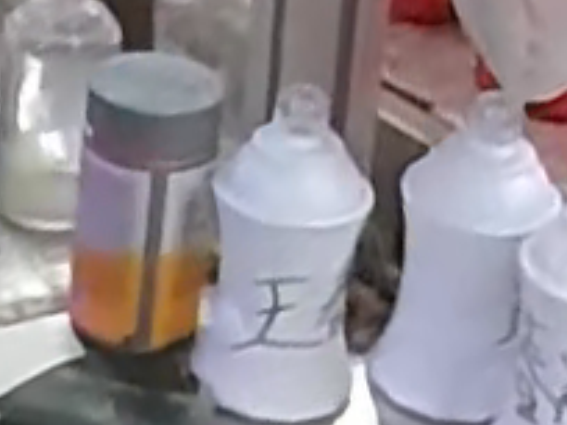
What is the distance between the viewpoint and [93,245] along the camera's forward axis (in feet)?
1.997

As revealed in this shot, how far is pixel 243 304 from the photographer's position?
591 mm

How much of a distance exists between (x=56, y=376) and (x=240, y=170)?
0.342 feet

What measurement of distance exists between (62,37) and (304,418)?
189 mm

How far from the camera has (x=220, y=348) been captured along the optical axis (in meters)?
0.602

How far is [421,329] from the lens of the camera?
62.2 centimetres

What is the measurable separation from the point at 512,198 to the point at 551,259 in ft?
0.152

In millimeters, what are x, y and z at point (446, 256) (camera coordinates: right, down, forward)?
(59, 16, 608)

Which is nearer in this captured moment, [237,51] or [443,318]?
[443,318]

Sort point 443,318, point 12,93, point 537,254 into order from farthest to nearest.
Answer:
1. point 12,93
2. point 443,318
3. point 537,254

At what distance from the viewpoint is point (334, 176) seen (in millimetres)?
576

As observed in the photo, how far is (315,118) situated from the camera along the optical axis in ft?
1.888

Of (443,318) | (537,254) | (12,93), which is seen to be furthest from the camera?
(12,93)

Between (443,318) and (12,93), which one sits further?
(12,93)

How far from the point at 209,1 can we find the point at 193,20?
0.012 meters

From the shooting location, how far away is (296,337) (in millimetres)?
597

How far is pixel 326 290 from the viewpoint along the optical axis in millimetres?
588

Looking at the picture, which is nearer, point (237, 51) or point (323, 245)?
point (323, 245)

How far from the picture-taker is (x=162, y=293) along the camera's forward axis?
0.618 metres

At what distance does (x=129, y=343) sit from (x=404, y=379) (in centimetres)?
10.6

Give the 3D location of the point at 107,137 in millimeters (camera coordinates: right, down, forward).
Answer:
(-66, -28, 603)

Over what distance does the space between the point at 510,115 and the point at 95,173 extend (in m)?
0.150

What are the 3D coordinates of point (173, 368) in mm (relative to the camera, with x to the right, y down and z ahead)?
(-41, 59, 613)
